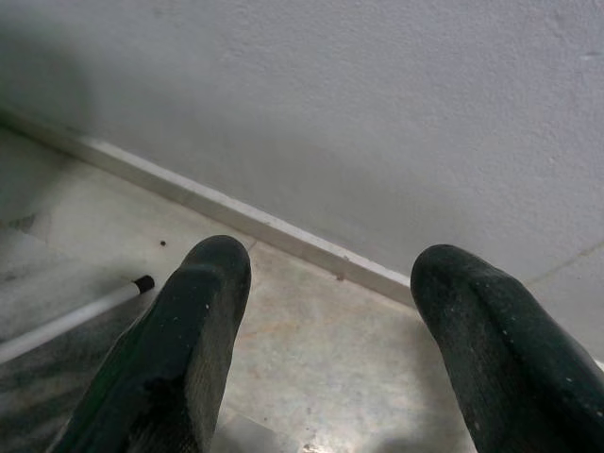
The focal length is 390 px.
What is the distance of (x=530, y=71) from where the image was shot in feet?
0.960

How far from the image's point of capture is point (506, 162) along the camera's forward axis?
375 mm

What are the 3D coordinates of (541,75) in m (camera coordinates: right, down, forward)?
(0.180, -0.115, 0.291)

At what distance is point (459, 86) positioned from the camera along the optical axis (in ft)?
1.072

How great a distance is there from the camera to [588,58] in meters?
0.269

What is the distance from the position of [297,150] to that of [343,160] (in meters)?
0.062

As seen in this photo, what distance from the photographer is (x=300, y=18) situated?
0.335m

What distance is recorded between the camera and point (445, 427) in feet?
2.194

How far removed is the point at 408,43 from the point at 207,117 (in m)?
0.287

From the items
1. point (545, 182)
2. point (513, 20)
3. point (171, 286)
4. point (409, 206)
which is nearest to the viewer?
point (171, 286)

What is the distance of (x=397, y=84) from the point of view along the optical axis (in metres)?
0.350

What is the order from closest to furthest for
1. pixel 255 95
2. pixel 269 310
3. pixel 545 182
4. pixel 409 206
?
pixel 545 182, pixel 255 95, pixel 409 206, pixel 269 310

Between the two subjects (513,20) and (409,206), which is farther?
(409,206)

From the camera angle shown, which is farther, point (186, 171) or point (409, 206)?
point (186, 171)

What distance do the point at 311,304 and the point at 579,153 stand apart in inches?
19.59

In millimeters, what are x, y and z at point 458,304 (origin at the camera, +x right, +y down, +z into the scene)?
(32, 16, 80)

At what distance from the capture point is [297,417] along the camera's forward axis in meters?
0.650

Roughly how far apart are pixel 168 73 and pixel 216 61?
8.2cm

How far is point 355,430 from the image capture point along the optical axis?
0.651m

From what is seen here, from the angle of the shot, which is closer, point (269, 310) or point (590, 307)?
point (590, 307)

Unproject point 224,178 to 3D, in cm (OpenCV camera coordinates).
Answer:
(-13.4, -7.9, 64.1)

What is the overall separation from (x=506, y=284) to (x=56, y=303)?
2.614 ft

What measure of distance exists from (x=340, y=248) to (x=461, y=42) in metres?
0.429
